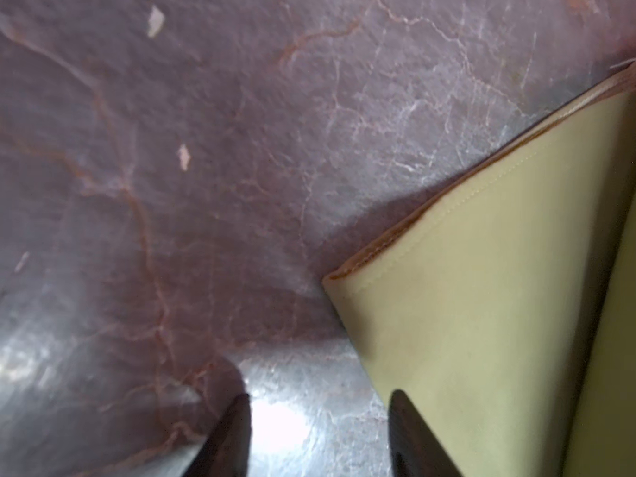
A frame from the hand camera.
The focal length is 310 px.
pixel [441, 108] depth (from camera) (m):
0.113
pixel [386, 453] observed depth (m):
0.130
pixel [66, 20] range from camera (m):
0.066
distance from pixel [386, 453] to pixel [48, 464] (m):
0.112
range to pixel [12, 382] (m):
0.073
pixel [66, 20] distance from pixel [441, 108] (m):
0.110
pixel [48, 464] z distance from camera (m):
0.079
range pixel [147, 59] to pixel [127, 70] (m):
0.005
